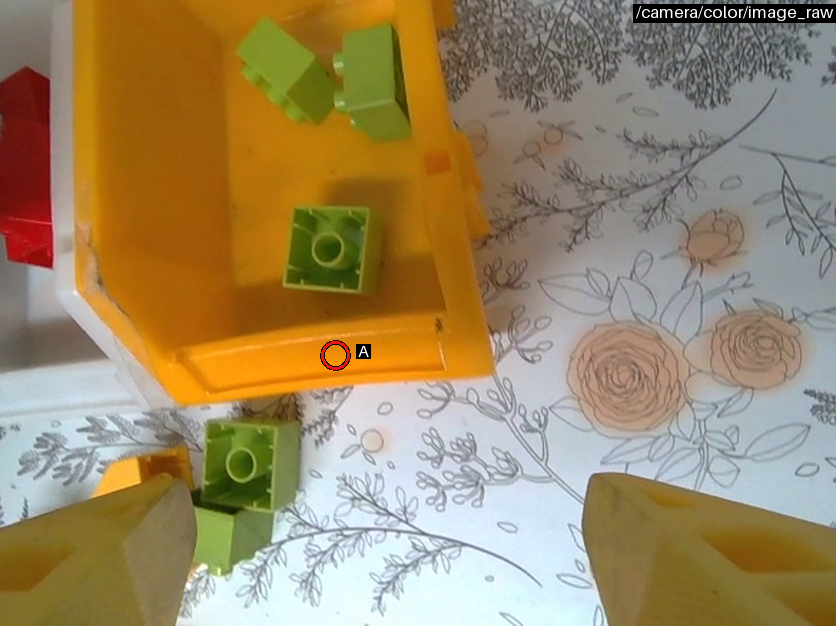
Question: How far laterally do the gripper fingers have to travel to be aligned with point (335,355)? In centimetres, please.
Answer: Left: 1.6 centimetres

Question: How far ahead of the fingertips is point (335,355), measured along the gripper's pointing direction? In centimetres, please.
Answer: ~8.9 centimetres

